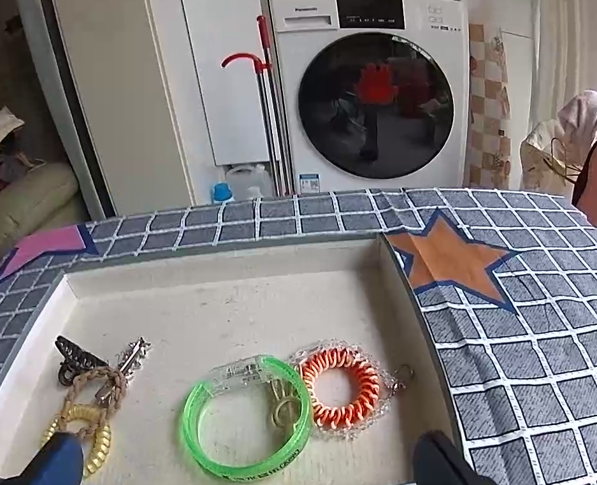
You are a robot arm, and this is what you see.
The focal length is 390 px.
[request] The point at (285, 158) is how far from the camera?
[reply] Estimated at 125.0 centimeters.
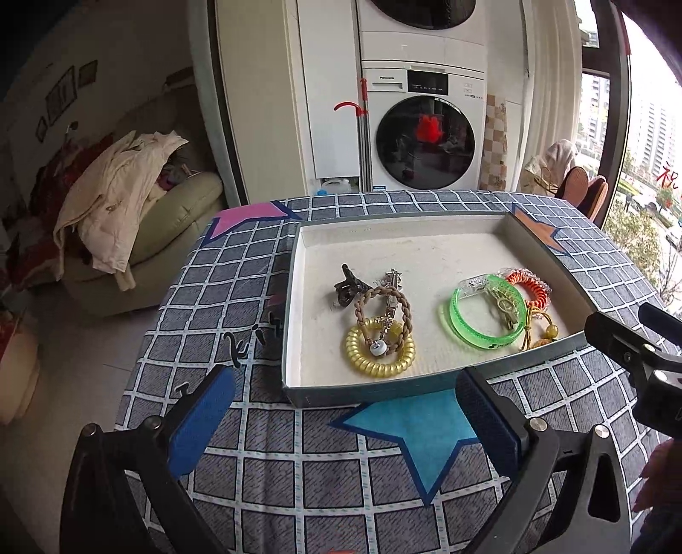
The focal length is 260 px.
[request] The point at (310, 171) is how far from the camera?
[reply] Estimated at 117.9 centimeters.
